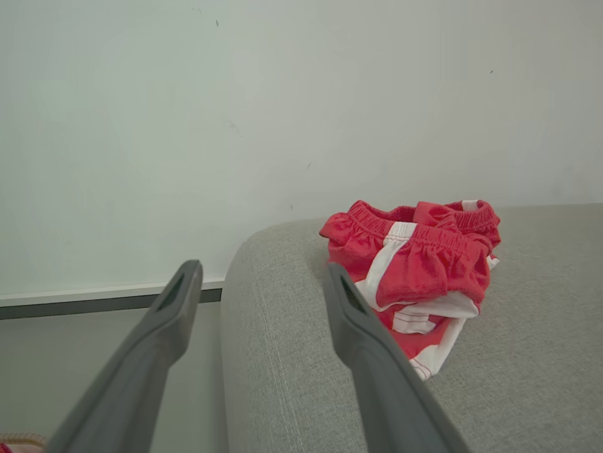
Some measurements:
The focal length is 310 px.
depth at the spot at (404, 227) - 0.244 meters
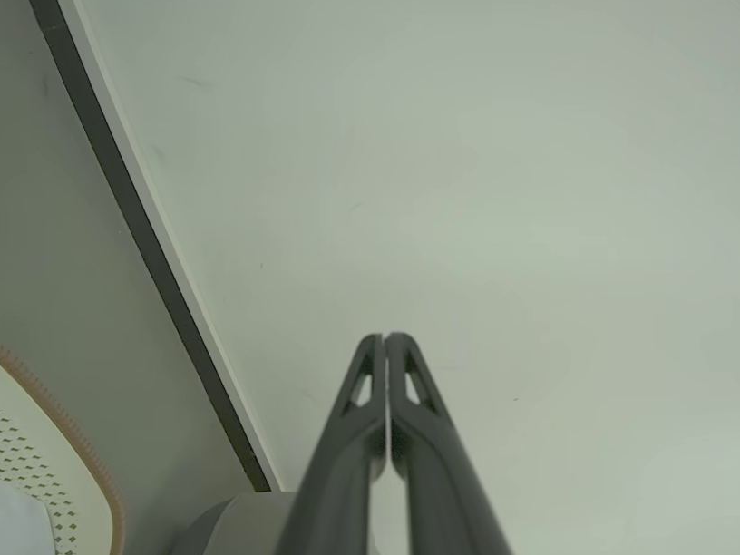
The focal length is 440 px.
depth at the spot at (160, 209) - 0.706 meters
